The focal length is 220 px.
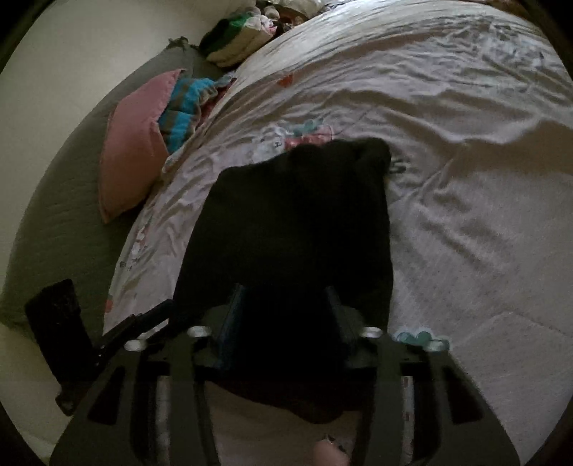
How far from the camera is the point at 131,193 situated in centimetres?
66.5

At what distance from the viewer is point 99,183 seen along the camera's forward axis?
2.252ft

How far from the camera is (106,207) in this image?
0.689 metres

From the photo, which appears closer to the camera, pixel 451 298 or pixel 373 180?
pixel 451 298

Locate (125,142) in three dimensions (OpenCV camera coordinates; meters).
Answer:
(-0.579, -0.336, 0.586)

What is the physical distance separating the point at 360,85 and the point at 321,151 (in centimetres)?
15.0

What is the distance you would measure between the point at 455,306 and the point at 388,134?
165mm

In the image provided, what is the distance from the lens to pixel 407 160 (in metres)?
0.161

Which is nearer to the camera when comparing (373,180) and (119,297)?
(373,180)

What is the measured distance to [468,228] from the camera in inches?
4.27

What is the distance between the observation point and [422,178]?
5.78 inches

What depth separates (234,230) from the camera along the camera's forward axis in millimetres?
196

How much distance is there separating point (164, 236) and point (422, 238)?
48.7cm

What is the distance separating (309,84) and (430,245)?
34.7 centimetres

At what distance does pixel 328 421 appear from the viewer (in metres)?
0.104

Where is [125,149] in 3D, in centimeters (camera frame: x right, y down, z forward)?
(-57.1, -30.7, 58.7)

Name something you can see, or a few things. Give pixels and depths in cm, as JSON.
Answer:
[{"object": "garment", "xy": [297, 222], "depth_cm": 16.9}, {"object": "pink pillow", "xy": [133, 151], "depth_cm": 58.3}, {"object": "striped blue cloth", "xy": [186, 111], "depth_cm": 66.3}]

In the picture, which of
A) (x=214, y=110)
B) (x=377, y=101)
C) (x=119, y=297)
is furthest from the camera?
(x=214, y=110)
